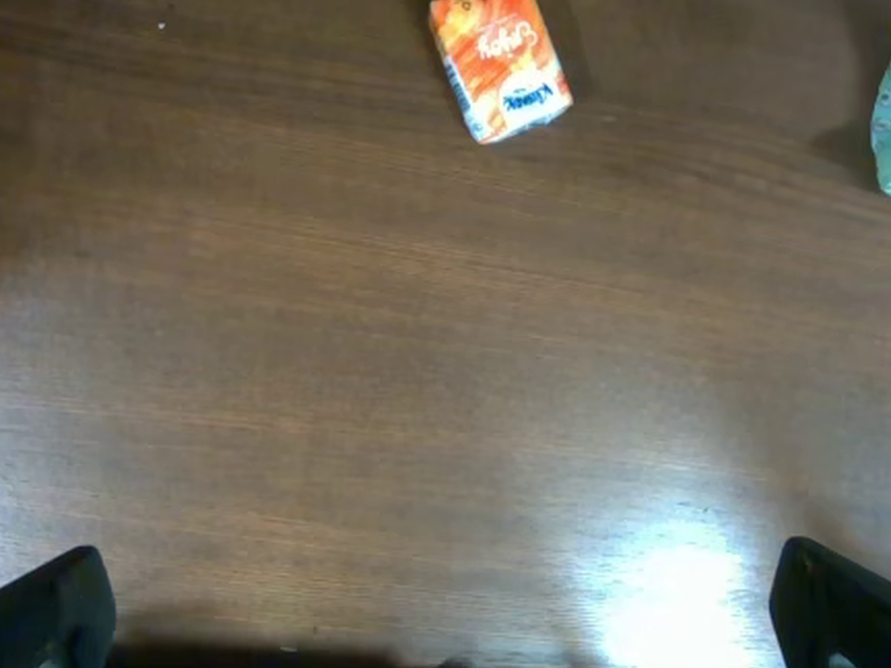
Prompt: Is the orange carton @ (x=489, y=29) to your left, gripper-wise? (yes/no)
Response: No

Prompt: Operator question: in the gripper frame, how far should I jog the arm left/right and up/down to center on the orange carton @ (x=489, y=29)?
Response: Right by 2.2 centimetres and up by 6.6 centimetres

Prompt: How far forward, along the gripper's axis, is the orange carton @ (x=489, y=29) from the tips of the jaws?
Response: 30.5 centimetres

